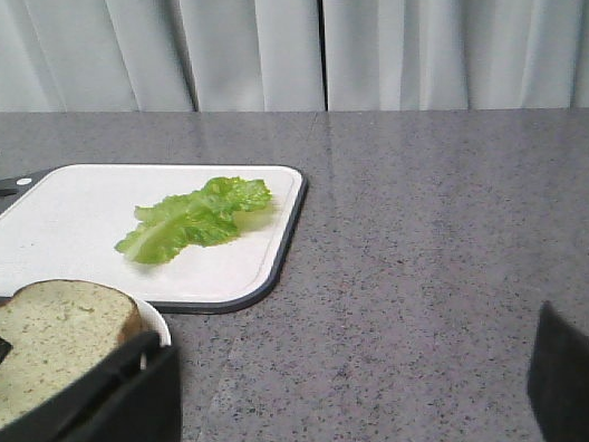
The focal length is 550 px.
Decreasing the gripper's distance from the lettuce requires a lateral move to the left.
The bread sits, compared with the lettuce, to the left in the photo.
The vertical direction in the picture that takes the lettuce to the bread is down.
